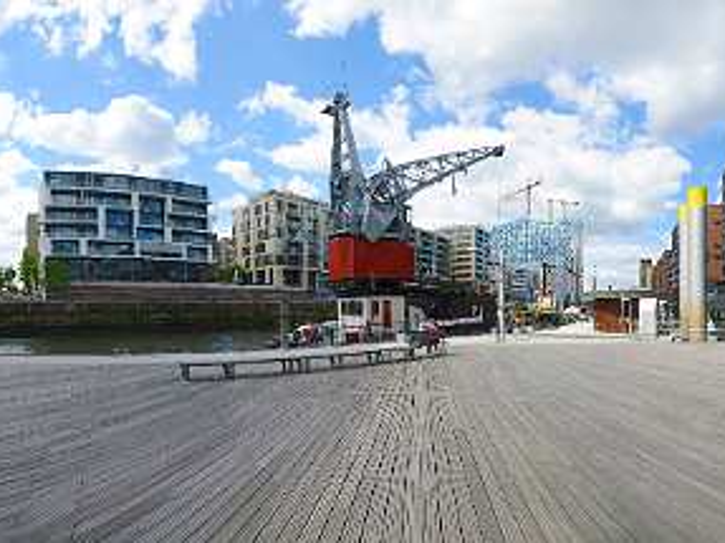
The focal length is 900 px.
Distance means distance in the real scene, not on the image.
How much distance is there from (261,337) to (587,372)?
42728 millimetres

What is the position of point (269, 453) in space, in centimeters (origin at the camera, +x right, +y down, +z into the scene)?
(-71, 158, 803)

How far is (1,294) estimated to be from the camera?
86.2m

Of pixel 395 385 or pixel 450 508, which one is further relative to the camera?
pixel 395 385

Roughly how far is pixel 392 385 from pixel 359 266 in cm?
4173

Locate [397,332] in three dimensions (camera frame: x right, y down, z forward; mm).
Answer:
(1389, 1914, 28267)

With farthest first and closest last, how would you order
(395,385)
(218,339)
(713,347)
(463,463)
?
(218,339) > (713,347) > (395,385) > (463,463)

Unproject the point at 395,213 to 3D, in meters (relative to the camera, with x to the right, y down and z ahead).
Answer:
(2.89, -3.97, 62.27)

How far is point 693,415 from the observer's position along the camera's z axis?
31.0ft

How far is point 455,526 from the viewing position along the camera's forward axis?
5402 mm

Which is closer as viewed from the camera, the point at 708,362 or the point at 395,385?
the point at 395,385

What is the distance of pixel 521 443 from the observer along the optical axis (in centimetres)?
811

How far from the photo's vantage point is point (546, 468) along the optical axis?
22.8ft

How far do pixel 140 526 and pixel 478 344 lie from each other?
20.1 metres

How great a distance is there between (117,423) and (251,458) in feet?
11.0

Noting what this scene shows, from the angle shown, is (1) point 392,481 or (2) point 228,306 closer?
(1) point 392,481

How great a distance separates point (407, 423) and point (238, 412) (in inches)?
92.0

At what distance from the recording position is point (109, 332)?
67.1 metres

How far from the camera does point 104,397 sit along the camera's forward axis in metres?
13.4

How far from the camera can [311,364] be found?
60.0ft

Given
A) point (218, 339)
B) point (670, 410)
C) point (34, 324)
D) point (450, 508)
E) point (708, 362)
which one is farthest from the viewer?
point (34, 324)

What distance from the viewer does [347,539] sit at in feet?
17.4

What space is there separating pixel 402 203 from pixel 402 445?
55.2 m
